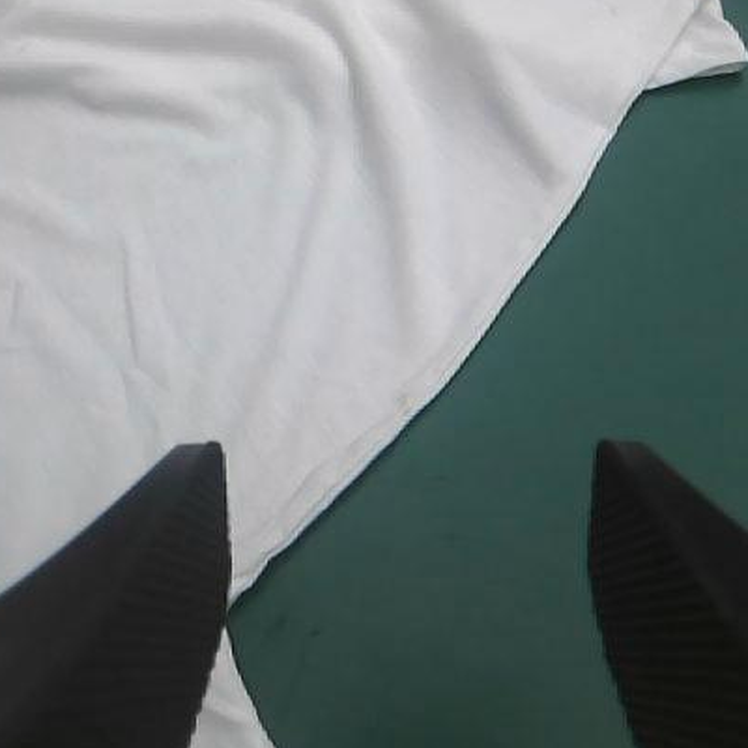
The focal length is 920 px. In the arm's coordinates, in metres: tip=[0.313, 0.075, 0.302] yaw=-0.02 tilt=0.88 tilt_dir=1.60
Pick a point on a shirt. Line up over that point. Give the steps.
Shirt: at (135, 197)
Going straight down, the gripper lands at: (427, 685)
Error right in the image ≈ -0.128 m
Error up in the image ≈ 0.196 m
Image right, in the arm's axes = (cos(yaw), sin(yaw)) = (cos(-0.02), sin(-0.02)) = (1.000, -0.020)
Image up, in the arm's axes = (-sin(yaw), cos(yaw)) = (0.020, 1.000)
Move = error right · image right + error up · image up = -0.128 · (1.000, -0.020) + 0.196 · (0.020, 1.000) = (-0.124, 0.199) m
New position = tip + move = (0.313, 0.075) + (-0.124, 0.199) = (0.189, 0.274) m
Length of the move = √((-0.124)² + 0.199²) = 0.234 m
Lined up before the move (within 0.02 m)? 0.234 ≥ 0.02, so no
